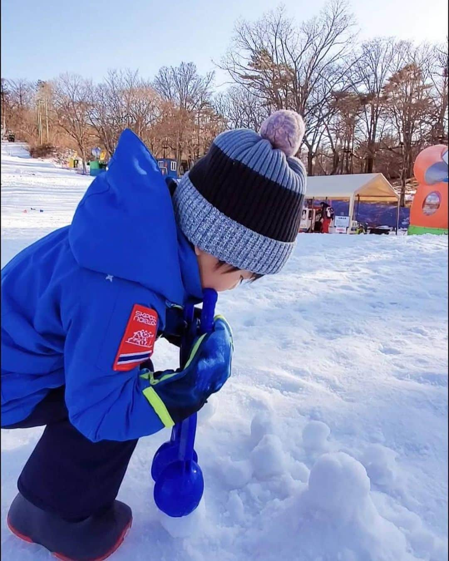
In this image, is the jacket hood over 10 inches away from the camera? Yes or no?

yes

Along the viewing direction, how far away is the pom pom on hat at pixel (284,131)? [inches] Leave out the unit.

35.7

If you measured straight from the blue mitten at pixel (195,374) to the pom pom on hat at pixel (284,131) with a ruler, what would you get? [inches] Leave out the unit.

16.5

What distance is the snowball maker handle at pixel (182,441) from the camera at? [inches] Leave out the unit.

37.6

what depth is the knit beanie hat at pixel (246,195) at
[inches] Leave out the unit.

35.0

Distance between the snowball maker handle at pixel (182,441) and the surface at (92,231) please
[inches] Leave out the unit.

15.6

